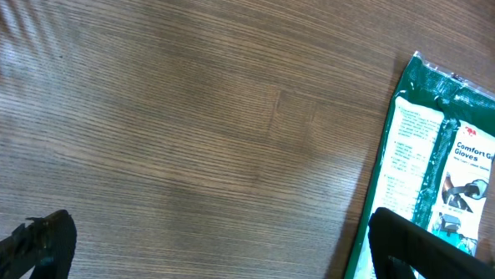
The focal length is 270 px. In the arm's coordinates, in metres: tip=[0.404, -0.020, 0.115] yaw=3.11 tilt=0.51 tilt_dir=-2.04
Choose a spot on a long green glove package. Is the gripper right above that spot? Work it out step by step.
Long green glove package: pixel (436, 150)
Spot straight below the gripper: (189, 170)
Error right in the image ≈ 0.241 m
Error up in the image ≈ 0.016 m
Image right, in the arm's axes = (cos(yaw), sin(yaw)) = (cos(3.11), sin(3.11)) = (-1.000, 0.032)
Image up, in the arm's axes = (-sin(yaw), cos(yaw)) = (-0.032, -1.000)
Move = error right × image right + error up × image up = 0.241 × (-1.000, 0.032) + 0.016 × (-0.032, -1.000) = (-0.242, -0.008) m
Target = tip + move = (0.404, -0.020) + (-0.242, -0.008) = (0.162, -0.028) m
Length of the move = √((-0.242)² + (-0.008)²) = 0.242 m
Lined up (within 0.02 m)? 0.242 ≥ 0.02, so no
